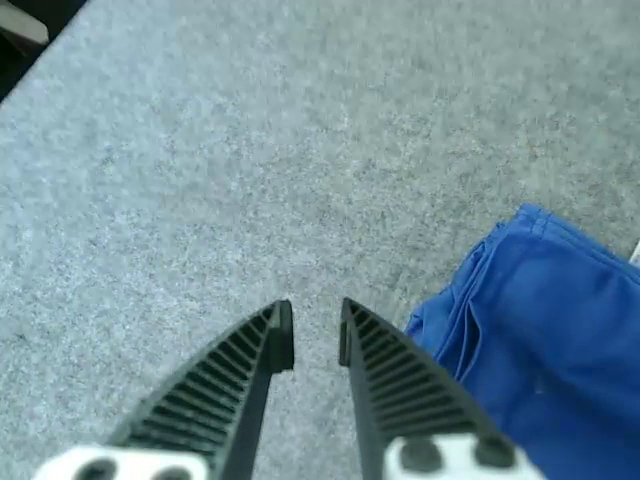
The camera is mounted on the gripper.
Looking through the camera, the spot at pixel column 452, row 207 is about 310 millimeters away.
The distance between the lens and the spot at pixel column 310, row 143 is 343 millimeters.
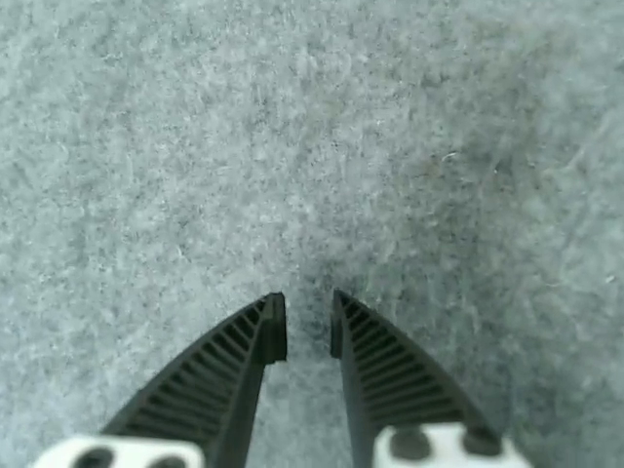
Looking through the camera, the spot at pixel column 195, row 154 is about 174 millimeters away.
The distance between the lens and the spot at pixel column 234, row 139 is 173 millimeters.
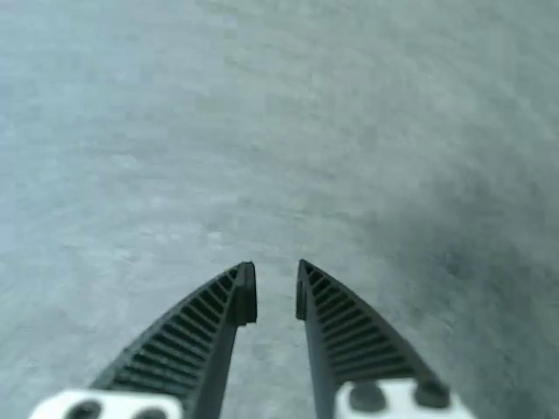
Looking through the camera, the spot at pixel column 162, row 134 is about 303 millimeters away.
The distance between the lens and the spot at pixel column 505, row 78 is 281 millimeters.
